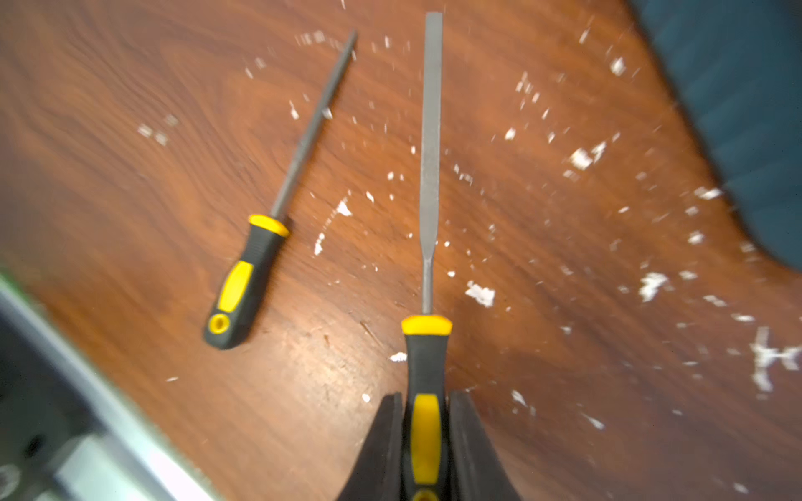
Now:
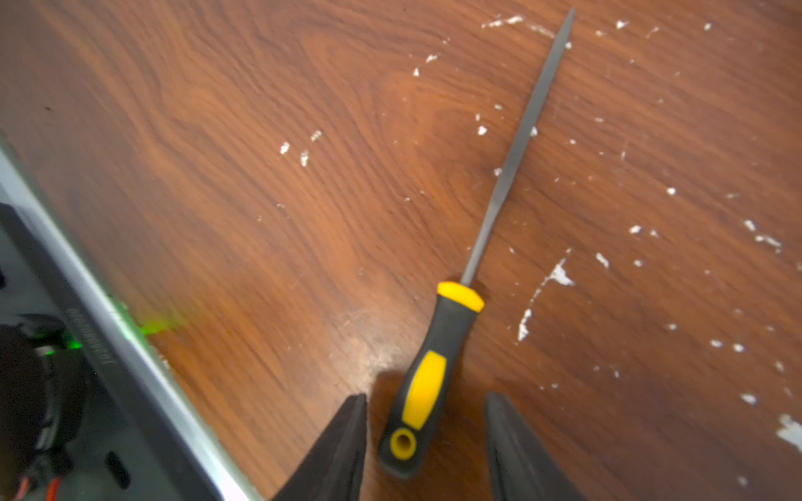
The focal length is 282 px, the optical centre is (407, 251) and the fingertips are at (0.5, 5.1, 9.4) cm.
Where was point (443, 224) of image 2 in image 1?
[266, 181]
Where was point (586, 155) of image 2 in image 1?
[362, 128]
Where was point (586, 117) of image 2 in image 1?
[363, 103]
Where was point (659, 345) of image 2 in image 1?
[402, 248]
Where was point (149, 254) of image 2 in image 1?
[24, 221]
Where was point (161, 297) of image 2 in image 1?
[36, 254]
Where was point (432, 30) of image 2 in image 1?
[262, 43]
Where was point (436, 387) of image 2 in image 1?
[244, 284]
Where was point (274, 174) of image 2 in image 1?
[136, 151]
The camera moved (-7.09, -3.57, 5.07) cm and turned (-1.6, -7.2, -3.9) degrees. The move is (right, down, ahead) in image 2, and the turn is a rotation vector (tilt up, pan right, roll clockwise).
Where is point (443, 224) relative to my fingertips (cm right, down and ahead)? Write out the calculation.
Match in image 1: (266, 181)
Lens distortion: small
With the camera's turn undone = (266, 181) rotated by (1.6, 7.2, 3.9) degrees = (312, 169)
Shift in x = 312 − 443 = -131 px
Pixels from centre = 312 − 407 = -95 px
Depth = (focal length × move right − pixels from centre × move ahead) / shift = (282 × (-7.09) − (-95) × 5.07) / (-131) = (-1999.38 − (-481.65)) / (-131) = -1517.73 / (-131) = 11.6 cm
Right of the camera = (x − centre x) × depth / focal length = (443 − 407) × 11.6 / 282 = 1.5 cm
Down from the camera = (y − centre y) × depth / focal length = (224 − 251) × 11.6 / 282 = -1.1 cm
Offset = (right, down, depth) − fingertips = (1.5, -1.1, 11.6) − (0.5, 5.1, 9.4) = (1.0, -6.2, 2.2) cm
If I closed now, would that point be between the fingertips? no
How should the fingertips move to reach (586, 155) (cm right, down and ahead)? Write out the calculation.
Match in image 1: (362, 128)
Lens distortion: small
With the camera's turn undone = (362, 128) rotated by (1.6, 7.2, 3.9) degrees = (406, 118)
Shift in x = 406 − 586 = -180 px
Pixels from centre = 406 − 407 = -1 px
Depth = (focal length × move right − pixels from centre × move ahead) / shift = (282 × (-7.09) − (-1) × 5.07) / (-180) = (-1999.38 − (-5.07)) / (-180) = -1994.31 / (-180) = 11.1 cm
Right of the camera ≈ 7.0 cm
Down from the camera ≈ -3.5 cm
Offset = (right, down, depth) − fingertips = (7.0, -3.5, 11.1) − (0.5, 5.1, 9.4) = (6.5, -8.6, 1.7) cm
If I closed now, would that point be between the fingertips? no
